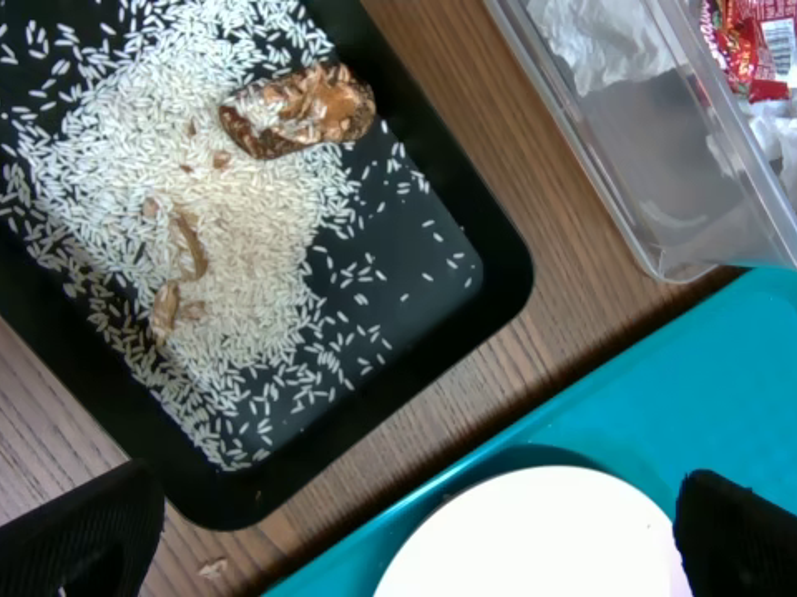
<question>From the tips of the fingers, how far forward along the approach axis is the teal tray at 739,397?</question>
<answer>Around 18.9 cm to go.</answer>
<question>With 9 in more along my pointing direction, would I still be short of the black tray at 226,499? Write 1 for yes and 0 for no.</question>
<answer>0</answer>
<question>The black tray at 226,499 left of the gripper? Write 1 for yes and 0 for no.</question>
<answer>1</answer>
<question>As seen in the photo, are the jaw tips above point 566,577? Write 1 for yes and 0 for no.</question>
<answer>1.</answer>
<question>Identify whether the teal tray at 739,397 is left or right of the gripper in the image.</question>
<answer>Looks like right.</answer>
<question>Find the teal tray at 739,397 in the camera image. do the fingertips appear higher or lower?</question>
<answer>In the camera image, the fingertips appear lower than the teal tray at 739,397.</answer>
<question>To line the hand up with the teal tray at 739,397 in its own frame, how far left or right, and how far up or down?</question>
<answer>Shift 18.8 cm to the right and 11.9 cm down.</answer>
